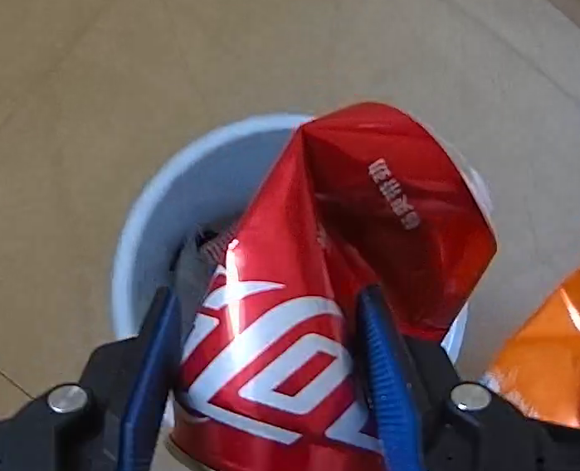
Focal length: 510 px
From the camera, how far is point x=76, y=372?
A. 751 millimeters
B. 523 millimeters
-> B
Does the camera see point x=456, y=236 from a shorter distance than point x=7, y=9?
A. Yes
B. No
-> A
please estimate depth for point x=211, y=38
A. 896 millimeters
B. 616 millimeters
C. 424 millimeters
-> B
